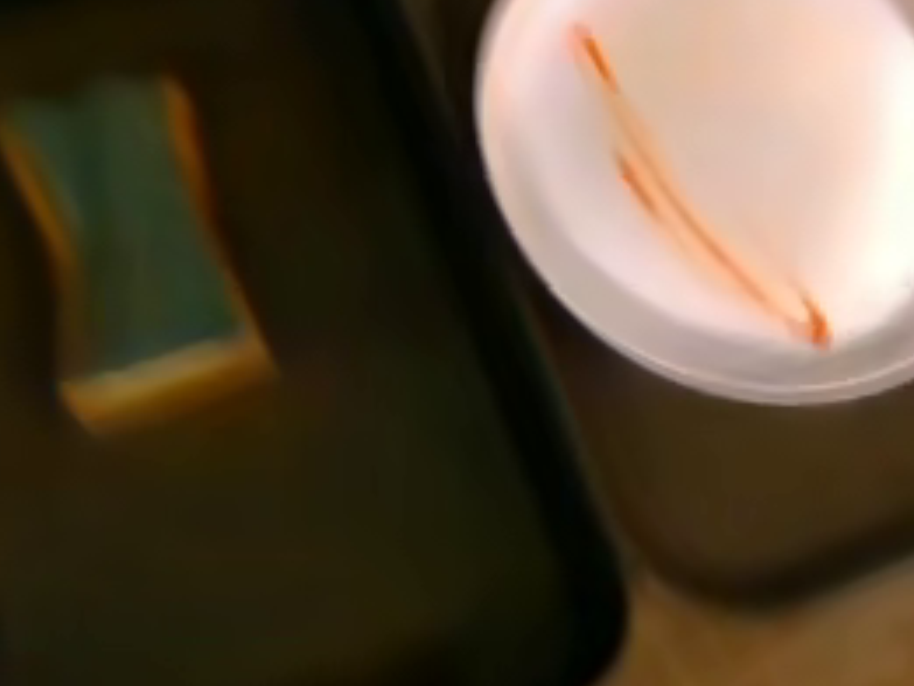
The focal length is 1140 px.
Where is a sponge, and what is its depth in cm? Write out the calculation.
Location: (159, 337)
Endpoints: (91, 85), (174, 411)
Apparent size = sqrt((174 - 91)**2 + (411 - 85)**2) = 336 px
True size ~ 9.8 cm
Distance from the camera = focal length * true size / apparent size = 1140 * 9.8 / 336 = 33.2 cm
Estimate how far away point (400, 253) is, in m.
0.360
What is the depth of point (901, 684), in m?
0.336
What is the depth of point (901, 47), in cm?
40.8
